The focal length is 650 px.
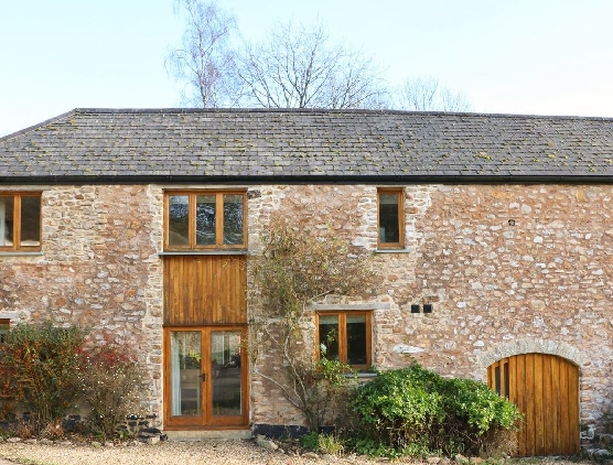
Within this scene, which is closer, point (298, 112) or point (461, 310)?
point (461, 310)

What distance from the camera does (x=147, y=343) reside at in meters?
10.9

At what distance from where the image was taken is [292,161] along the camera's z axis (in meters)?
11.4

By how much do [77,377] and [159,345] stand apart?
132 cm

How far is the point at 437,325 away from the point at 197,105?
12.4m

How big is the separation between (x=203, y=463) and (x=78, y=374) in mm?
2693

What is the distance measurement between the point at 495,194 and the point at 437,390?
11.4ft

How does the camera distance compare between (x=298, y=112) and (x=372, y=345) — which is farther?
(x=298, y=112)

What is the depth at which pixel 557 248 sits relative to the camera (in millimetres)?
11028

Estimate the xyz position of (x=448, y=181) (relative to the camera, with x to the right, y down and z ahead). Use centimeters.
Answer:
(243, -88, 1108)

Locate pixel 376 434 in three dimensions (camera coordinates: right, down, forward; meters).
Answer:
(1.09, 3.15, 10.10)

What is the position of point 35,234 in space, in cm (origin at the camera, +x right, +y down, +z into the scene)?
(-451, 3, 1117)

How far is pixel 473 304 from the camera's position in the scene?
35.8 ft

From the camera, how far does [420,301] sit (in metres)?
10.9

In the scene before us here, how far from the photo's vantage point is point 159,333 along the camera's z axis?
10.9m

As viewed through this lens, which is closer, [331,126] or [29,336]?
[29,336]

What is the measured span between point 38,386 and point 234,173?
4567 millimetres

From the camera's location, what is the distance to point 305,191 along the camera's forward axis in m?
11.1

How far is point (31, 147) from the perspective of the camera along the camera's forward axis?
11664 millimetres

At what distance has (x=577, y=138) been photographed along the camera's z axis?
12.4 meters

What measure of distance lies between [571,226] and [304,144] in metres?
4.91
